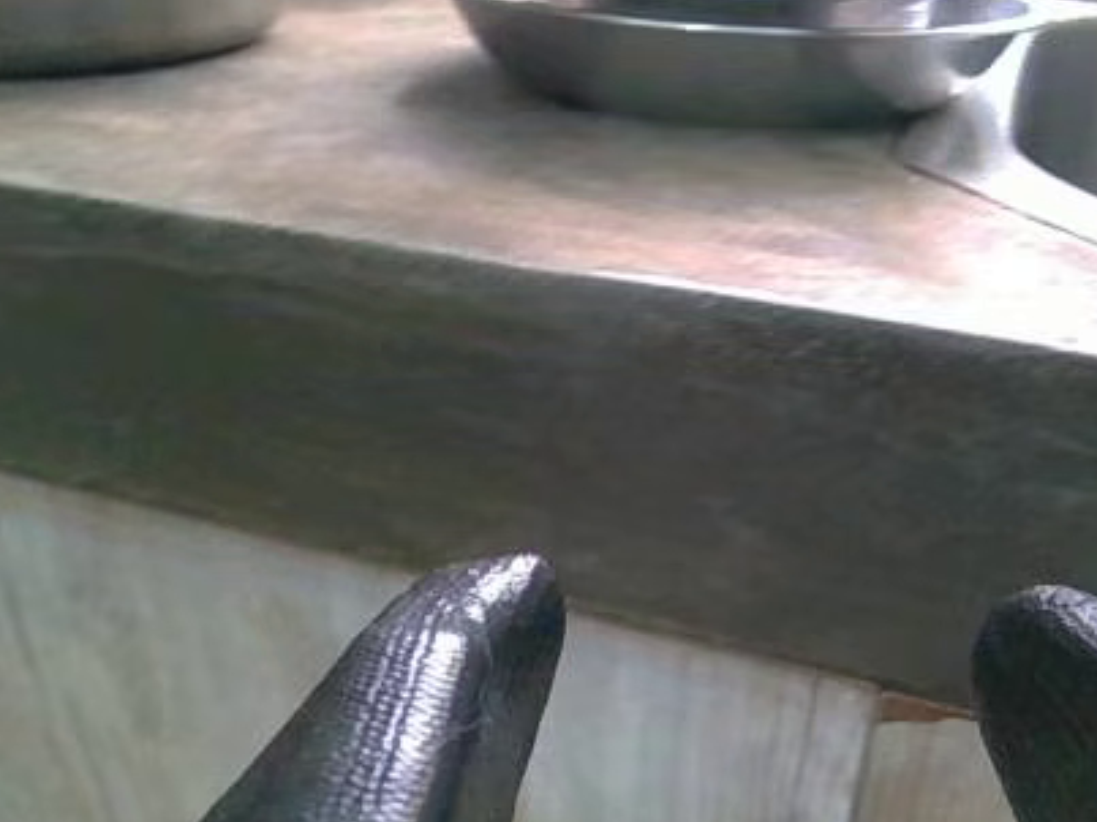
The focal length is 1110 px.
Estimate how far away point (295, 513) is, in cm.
24.9
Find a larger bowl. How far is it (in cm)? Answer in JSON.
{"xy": [572, 53], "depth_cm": 28.7}
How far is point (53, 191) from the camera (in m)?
0.227
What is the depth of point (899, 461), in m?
0.198
